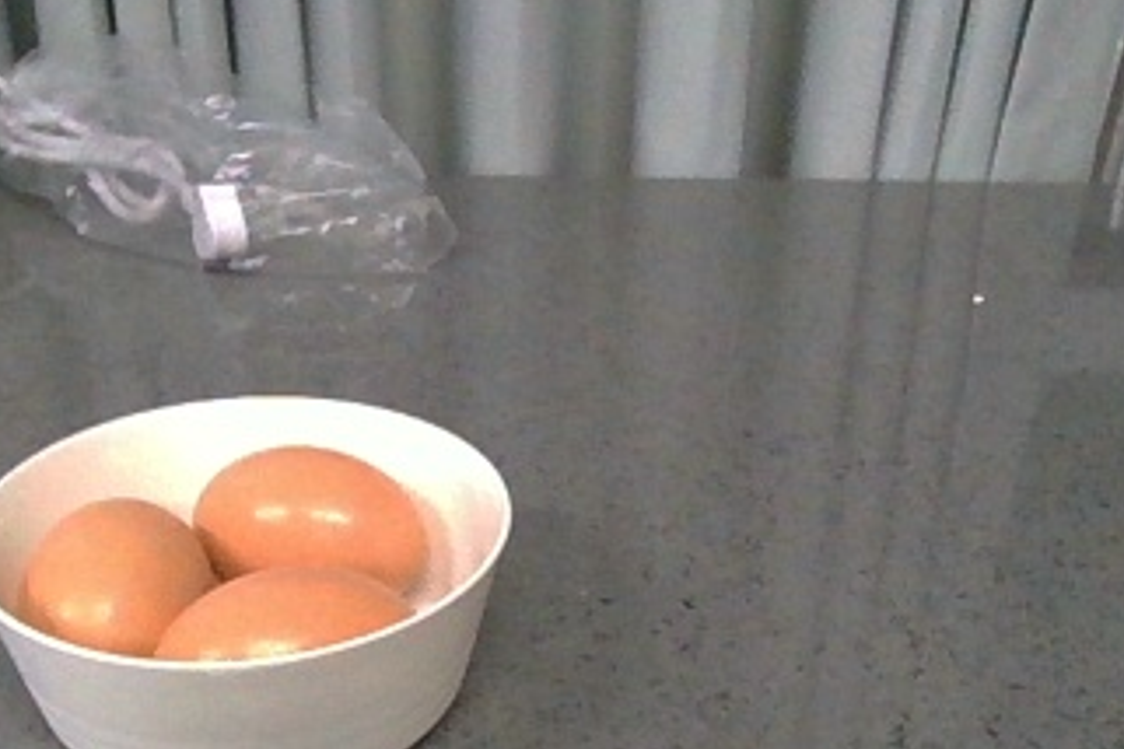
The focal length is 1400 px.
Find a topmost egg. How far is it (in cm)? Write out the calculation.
Pixel: (288, 505)
Opposite edges: (198, 504), (421, 525)
Size in the image = √((421 - 198)² + (525 - 504)²) = 224 px
Actual size ≈ 5.4 cm
Distance = focal length · actual size / size in the image = 1400 · 5.4 / 224 = 33.8 cm
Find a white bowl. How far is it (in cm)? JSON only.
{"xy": [271, 729], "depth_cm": 27.4}
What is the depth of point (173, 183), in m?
0.623
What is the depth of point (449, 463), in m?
0.340
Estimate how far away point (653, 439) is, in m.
0.453
